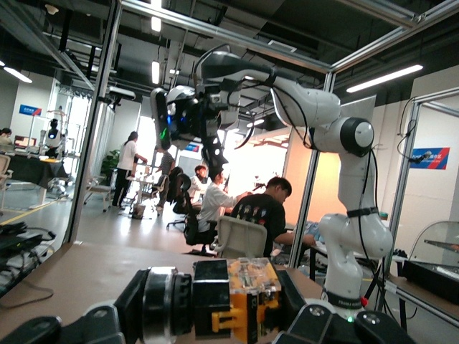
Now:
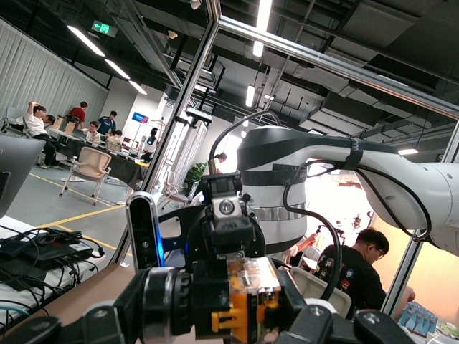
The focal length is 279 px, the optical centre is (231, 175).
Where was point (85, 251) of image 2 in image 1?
[35, 238]
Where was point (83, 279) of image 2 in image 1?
[43, 260]
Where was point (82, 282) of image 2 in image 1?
[42, 262]
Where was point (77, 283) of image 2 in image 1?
[39, 263]
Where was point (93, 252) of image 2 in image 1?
[43, 237]
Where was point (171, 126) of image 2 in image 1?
[95, 107]
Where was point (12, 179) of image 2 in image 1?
out of view
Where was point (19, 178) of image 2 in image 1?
out of view
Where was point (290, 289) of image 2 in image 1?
on the gripper
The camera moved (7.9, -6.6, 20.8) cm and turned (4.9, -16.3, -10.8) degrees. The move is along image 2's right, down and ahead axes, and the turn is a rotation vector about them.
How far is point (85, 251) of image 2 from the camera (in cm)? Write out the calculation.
In image 1: (35, 238)
Lens distortion: small
Corrected for the turn = (35, 238) rotated by (-4.9, 16.3, 10.8) degrees = (125, 226)
Disparity in x = 125 − 85 = 40 px
Pixels from centre = 125 − 231 = -106 px
Depth = (focal length × move right − pixels from centre × move ahead) / disparity = (279 × 7.9 − (-106) × 20.8) / 40 = (2204.1 − (-2204.8)) / 40 = 4408.9 / 40 = 110.2 cm
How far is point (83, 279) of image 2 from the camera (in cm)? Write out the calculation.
In image 1: (43, 260)
Lens distortion: small
Corrected for the turn = (43, 260) rotated by (-4.9, 16.3, 10.8) degrees = (126, 247)
Disparity in x = 126 − 83 = 43 px
Pixels from centre = 126 − 231 = -105 px
Depth = (focal length × move right − pixels from centre × move ahead) / disparity = (279 × 7.9 − (-105) × 20.8) / 43 = (2204.1 − (-2184)) / 43 = 4388.1 / 43 = 102.0 cm
